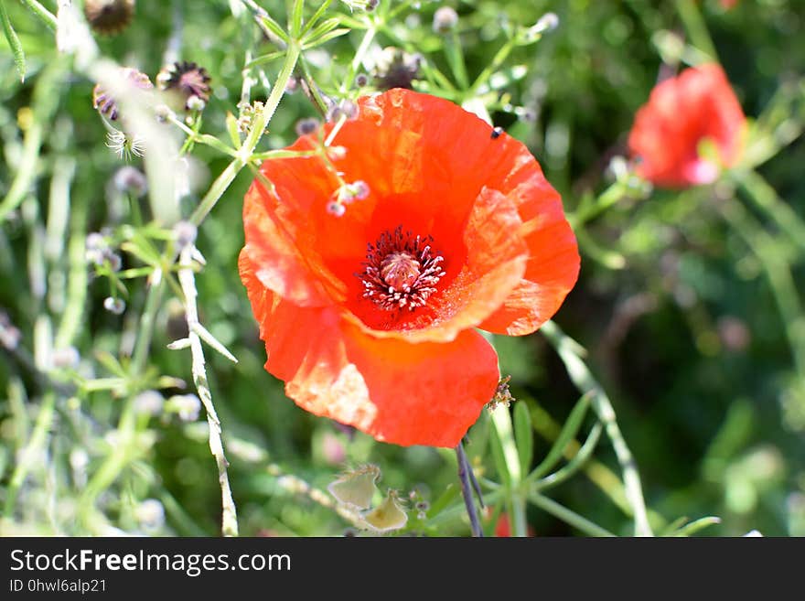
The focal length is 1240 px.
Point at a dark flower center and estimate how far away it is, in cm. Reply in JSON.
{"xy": [401, 271], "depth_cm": 27.3}
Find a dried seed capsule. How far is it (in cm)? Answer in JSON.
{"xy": [107, 98], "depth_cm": 23.9}
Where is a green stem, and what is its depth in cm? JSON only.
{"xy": [606, 418], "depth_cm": 29.4}
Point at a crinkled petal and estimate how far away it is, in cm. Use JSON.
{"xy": [374, 371], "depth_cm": 23.5}
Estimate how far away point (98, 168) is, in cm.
37.4
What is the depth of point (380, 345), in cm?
24.0
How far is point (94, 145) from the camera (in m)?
0.38
